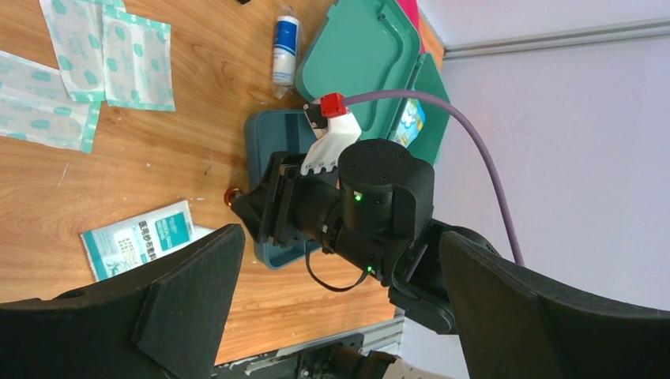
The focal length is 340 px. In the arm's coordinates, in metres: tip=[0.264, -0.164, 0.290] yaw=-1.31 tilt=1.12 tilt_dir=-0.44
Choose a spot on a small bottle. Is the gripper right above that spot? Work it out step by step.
Small bottle: at (287, 21)
Spot straight below the gripper: (102, 188)
Gap right in the image: about 0.206 m
Gap up in the image: about 0.206 m
Image right, in the arm's axes = (cos(yaw), sin(yaw)) = (cos(-1.31), sin(-1.31)) = (0.258, -0.966)
Image up, in the arm's axes = (-sin(yaw), cos(yaw)) = (0.966, 0.258)
Move = gap right * image right + gap up * image up = 0.206 * (0.258, -0.966) + 0.206 * (0.966, 0.258) = (0.252, -0.146) m
Target = tip + move = (0.264, -0.164) + (0.252, -0.146) = (0.516, -0.310) m
Distance to move = sqrt(0.252^2 + (-0.146)^2) = 0.291 m
Lined up (within 0.02 m)? 0.291 >= 0.02, so no
